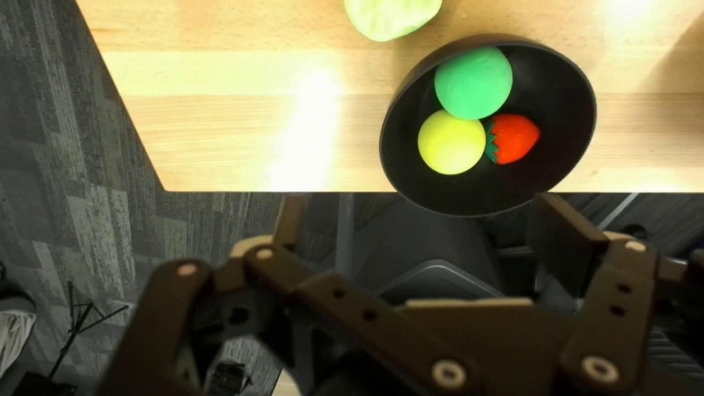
How far away from the viewer does the tripod sit? 83.1 in
Planning a pinch grasp on the red strawberry: how wide is it? 1.6 in
In terms of depth, which comes first from the camera: the wooden table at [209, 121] or the yellow ball at [451, 143]? the yellow ball
How far from the camera would you say the green ball at [473, 82] is? 11.6 in
Where along the depth axis is the red strawberry, counting from the camera? 13.8 in
Q: distance between the tripod at [71, 339] and the wooden table? 91.1 in
